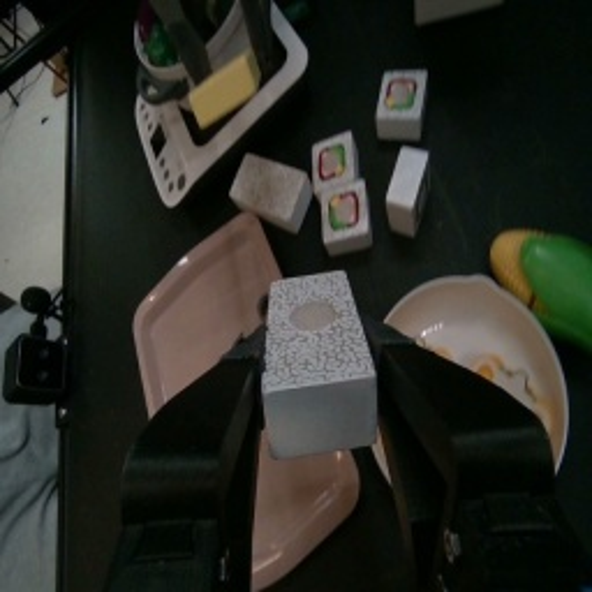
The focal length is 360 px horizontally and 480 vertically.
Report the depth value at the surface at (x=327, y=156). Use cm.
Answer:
Roughly 31.8 centimetres from the viewpoint.
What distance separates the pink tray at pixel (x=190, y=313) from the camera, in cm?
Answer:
Roughly 33.7 centimetres.
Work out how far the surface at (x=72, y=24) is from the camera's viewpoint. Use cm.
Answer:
Depth: 59.2 centimetres.
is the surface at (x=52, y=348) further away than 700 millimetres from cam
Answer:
No
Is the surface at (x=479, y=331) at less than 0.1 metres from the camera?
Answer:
No
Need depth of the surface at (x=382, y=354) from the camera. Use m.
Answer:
Its depth is about 0.112 metres.
